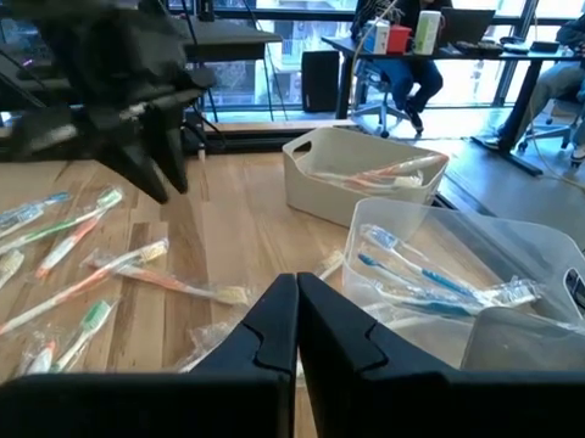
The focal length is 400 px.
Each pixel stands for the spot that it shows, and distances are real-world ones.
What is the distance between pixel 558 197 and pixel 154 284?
2.893 m

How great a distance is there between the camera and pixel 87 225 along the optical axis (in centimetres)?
46.7

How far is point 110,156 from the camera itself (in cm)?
31.3

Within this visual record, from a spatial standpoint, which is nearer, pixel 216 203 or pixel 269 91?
pixel 216 203

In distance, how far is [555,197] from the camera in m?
2.630

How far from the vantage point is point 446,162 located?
0.518m

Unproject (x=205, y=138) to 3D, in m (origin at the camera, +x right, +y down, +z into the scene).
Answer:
(-0.157, -0.145, 0.702)

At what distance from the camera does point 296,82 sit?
3602 mm

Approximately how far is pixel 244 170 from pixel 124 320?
355 millimetres

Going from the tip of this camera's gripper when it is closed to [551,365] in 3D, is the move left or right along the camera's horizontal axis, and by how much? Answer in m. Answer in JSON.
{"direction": "right", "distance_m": 0.186}

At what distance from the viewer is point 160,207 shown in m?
0.530

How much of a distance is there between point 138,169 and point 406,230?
31.5 cm

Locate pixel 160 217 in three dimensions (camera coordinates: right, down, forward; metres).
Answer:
(-0.174, -0.002, 0.509)

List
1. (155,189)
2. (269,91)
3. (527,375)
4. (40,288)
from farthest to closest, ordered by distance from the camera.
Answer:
(269,91)
(40,288)
(155,189)
(527,375)

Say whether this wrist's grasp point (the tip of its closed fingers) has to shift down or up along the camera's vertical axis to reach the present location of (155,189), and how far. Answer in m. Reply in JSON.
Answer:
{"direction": "up", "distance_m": 0.044}

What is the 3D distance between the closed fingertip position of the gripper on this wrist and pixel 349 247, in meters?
0.282

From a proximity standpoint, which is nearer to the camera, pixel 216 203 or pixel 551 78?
pixel 216 203

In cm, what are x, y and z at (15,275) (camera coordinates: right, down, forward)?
(-28.4, 5.8, 38.4)

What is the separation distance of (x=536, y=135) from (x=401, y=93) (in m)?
1.240

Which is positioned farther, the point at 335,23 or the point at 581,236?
the point at 335,23

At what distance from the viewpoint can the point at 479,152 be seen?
3.280 m

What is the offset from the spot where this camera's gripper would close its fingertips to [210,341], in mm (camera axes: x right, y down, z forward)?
(-74, 88, 231)

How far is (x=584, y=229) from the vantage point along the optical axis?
2295mm

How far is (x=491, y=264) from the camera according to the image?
17.93 inches

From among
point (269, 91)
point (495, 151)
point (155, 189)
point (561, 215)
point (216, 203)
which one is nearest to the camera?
point (155, 189)

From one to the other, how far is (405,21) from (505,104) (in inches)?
82.58

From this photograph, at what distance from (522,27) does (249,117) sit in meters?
2.496
